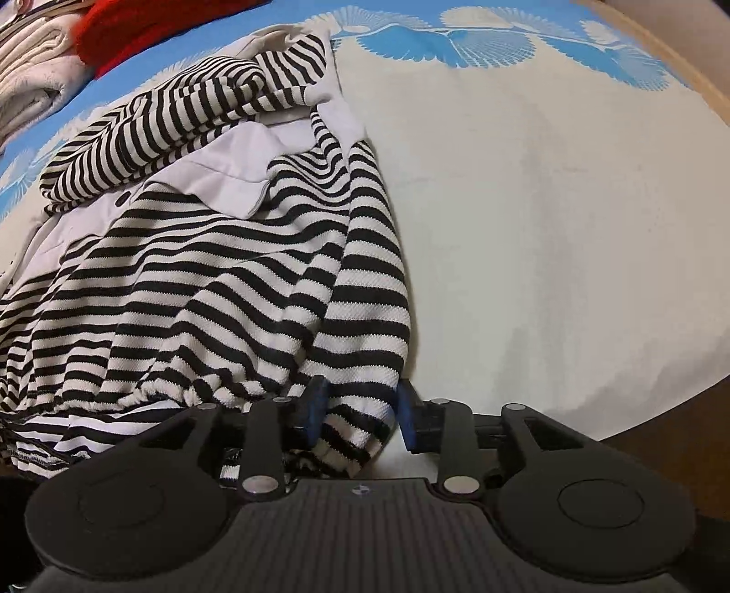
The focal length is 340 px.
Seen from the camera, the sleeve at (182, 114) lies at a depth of 0.26 metres.
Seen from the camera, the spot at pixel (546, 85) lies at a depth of 0.30 metres.
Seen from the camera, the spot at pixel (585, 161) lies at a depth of 0.24 metres.
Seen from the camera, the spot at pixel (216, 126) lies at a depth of 0.28 metres.
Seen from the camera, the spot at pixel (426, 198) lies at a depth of 0.24 metres.
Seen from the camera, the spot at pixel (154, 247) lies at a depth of 0.23 metres.
